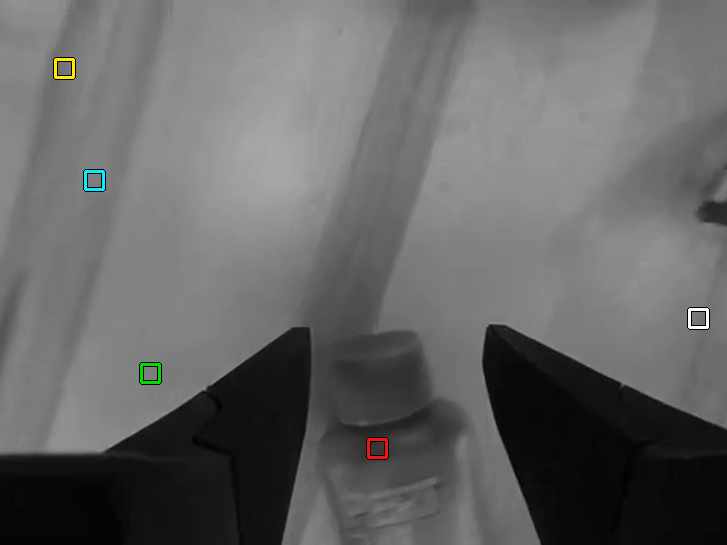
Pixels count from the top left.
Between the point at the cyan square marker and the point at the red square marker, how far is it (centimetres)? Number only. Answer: 9.6
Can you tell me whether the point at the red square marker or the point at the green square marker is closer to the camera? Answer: point at the red square marker
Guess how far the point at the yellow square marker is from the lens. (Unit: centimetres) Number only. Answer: 12.2
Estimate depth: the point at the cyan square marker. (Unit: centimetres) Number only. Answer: 12.4
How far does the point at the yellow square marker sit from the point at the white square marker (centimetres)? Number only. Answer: 17.6
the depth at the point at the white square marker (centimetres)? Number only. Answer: 13.0
